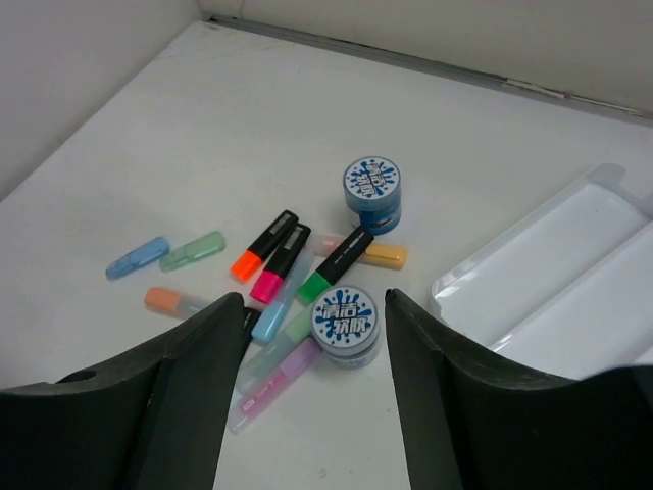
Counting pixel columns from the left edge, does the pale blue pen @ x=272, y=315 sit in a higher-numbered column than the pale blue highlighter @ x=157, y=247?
yes
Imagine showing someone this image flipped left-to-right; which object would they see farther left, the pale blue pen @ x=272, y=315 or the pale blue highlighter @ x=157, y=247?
the pale blue pen
